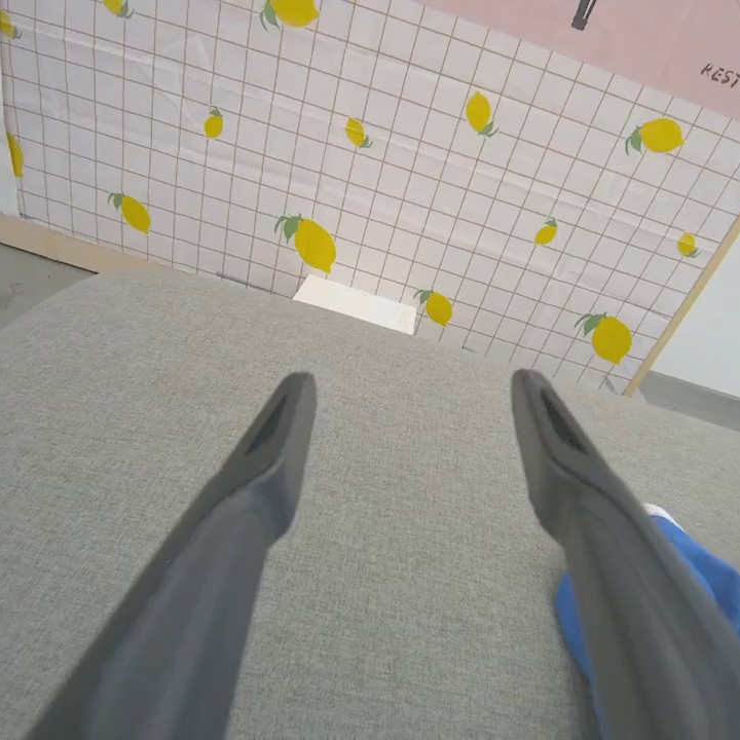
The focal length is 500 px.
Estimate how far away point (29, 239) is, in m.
0.971
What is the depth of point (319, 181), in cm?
85.1
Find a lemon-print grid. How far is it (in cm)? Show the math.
Position in the image: (414, 198)
Edge pixels: (6, 53), (711, 254)
Size in pixels = sqrt((711 - 6)^2 + (254 - 53)^2) = 733 px
Real size: about 121.8 cm
Distance = focal length * real size / size in pixels = 500 * 121.8 / 733 = 83.1 cm
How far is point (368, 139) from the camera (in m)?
0.807
